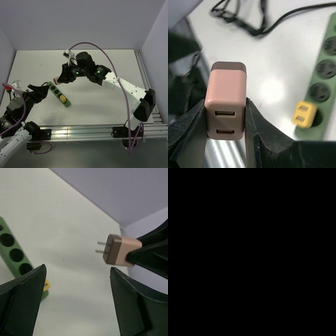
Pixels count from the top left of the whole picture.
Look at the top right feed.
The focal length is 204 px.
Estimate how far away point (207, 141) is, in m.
0.51
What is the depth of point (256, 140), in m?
0.07
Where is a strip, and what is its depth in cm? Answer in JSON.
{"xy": [327, 75], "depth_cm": 36.3}
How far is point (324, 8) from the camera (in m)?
0.42
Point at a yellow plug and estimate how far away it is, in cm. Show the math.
Position in the image: (303, 113)
Endpoints: (300, 127), (308, 102)
Apparent span = √((308 - 300)² + (127 - 102)²) = 26 px
True span ≈ 4.3 cm
Distance = focal length × true span / apparent span = 204 × 4.3 / 26 = 33.7 cm
